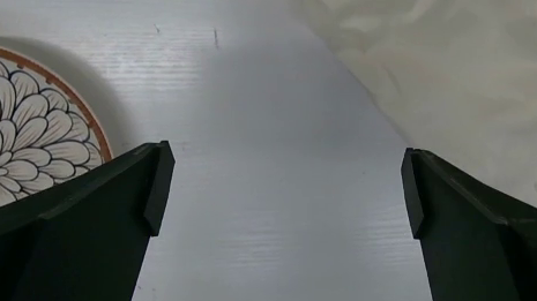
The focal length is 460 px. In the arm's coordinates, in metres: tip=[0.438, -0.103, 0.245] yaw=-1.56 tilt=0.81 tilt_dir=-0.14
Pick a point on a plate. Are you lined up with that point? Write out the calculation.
Plate: at (16, 133)
Where the gripper would land, going straight down: (253, 102)
Gap right in the image ≈ -0.180 m
Gap up in the image ≈ -0.022 m
Image right, in the arm's axes = (cos(yaw), sin(yaw)) = (cos(-1.56), sin(-1.56)) = (0.011, -1.000)
Image up, in the arm's axes = (-sin(yaw), cos(yaw)) = (1.000, 0.011)
Move = gap right × image right + gap up × image up = -0.180 × (0.011, -1.000) + (-0.022) × (1.000, 0.011) = (-0.024, 0.180) m
New position = tip + move = (0.438, -0.103) + (-0.024, 0.180) = (0.414, 0.077) m
Length of the move = √((-0.024)² + 0.180²) = 0.182 m
Lined up (within 0.02 m)? 0.182 ≥ 0.02, so no
